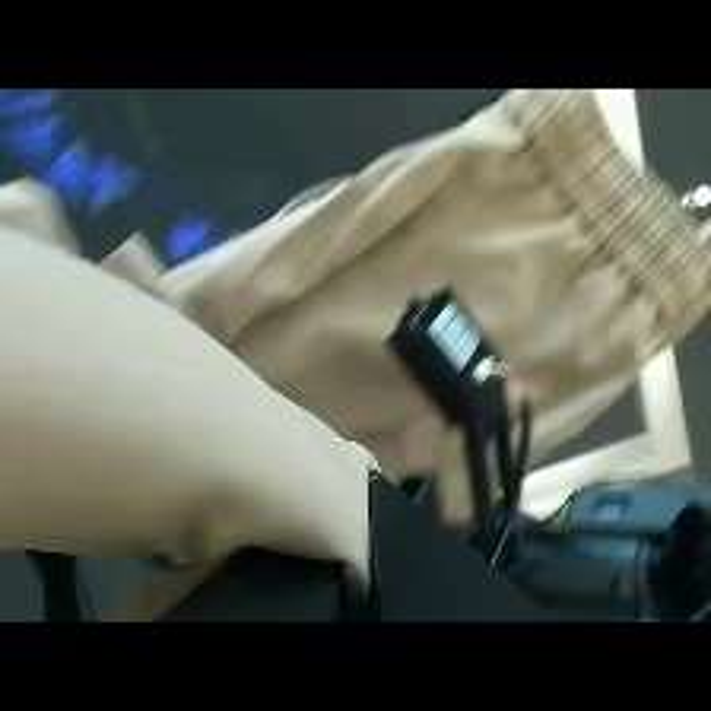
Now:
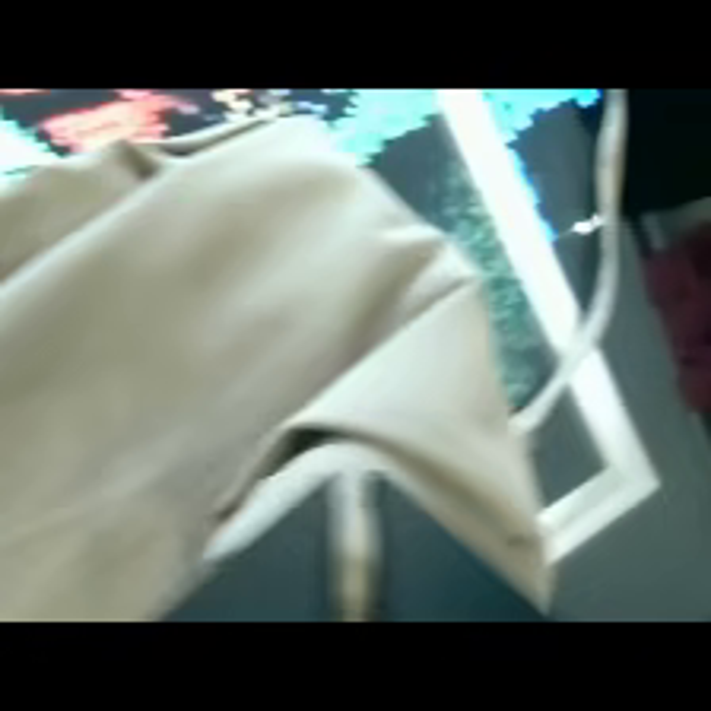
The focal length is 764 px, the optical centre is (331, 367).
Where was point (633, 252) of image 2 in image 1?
out of view
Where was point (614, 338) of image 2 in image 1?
out of view
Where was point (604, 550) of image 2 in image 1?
out of view
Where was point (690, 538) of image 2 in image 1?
out of view
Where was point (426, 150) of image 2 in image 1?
out of view
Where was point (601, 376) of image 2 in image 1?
out of view
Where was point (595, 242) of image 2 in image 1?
out of view
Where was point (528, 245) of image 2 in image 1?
out of view
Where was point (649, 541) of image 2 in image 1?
out of view
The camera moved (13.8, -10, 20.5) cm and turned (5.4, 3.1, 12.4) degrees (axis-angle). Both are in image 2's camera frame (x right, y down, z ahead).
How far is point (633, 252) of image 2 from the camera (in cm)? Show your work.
Same point in image 1: out of view, so can't triangulate
Estimated depth ≈ 39.8 cm
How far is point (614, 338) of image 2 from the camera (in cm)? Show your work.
Same point in image 1: out of view, so can't triangulate
Estimated depth ≈ 38.8 cm
